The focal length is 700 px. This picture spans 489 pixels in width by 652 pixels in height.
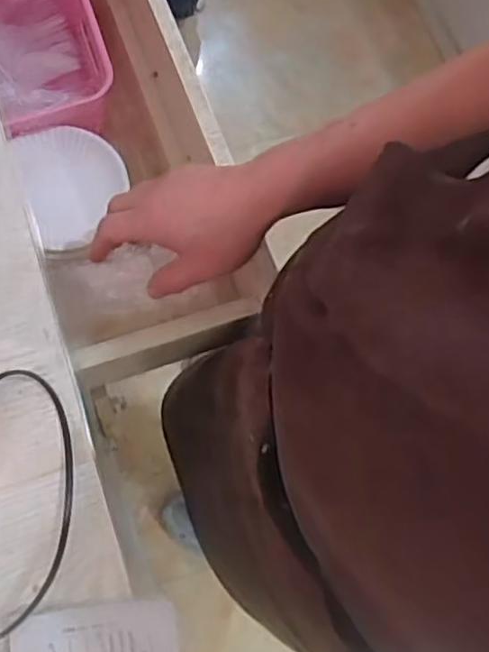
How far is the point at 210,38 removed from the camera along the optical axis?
5.231 ft

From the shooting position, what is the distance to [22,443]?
0.486 meters

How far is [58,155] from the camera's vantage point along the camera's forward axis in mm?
642

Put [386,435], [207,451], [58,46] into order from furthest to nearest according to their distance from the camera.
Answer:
[58,46]
[207,451]
[386,435]

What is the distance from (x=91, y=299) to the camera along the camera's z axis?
59.3cm

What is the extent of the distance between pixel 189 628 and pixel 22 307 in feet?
3.283

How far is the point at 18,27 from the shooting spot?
672 mm

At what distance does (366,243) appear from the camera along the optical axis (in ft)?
1.134

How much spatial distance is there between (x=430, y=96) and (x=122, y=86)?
361mm

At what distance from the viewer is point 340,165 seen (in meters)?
0.471

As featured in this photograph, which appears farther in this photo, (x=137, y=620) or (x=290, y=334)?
(x=137, y=620)

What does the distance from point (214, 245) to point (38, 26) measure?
37.3 centimetres

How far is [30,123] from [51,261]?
13.5 cm

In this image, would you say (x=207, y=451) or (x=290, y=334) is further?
(x=207, y=451)

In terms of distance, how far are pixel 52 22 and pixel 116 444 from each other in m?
0.872

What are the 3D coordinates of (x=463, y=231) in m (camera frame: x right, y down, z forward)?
(0.096, -0.045, 0.334)

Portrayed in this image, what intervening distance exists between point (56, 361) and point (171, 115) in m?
0.296

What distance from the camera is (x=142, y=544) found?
1342mm

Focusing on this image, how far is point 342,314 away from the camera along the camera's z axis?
318 millimetres

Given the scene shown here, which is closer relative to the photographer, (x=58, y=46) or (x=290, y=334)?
(x=290, y=334)

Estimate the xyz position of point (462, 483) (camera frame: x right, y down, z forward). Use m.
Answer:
(0.080, 0.057, 0.299)

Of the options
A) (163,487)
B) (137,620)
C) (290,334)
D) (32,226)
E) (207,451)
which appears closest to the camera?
(290,334)

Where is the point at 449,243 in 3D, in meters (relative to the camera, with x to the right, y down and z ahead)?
(0.090, -0.040, 0.335)
